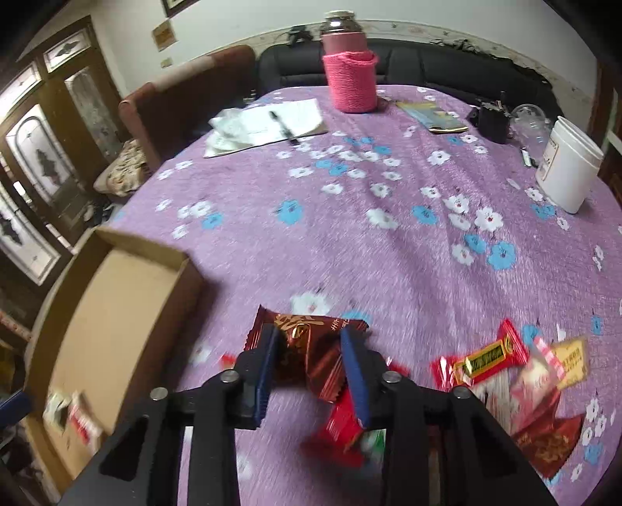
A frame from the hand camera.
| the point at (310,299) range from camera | 6.4 inches |
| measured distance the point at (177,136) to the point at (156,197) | 42.7 inches |
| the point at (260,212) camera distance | 8.6 inches |
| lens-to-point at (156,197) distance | 10.7 inches |
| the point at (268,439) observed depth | 4.5 inches |
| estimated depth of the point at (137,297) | 7.3 inches |
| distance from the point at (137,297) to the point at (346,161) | 10.1 inches |
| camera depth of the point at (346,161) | 9.5 inches |
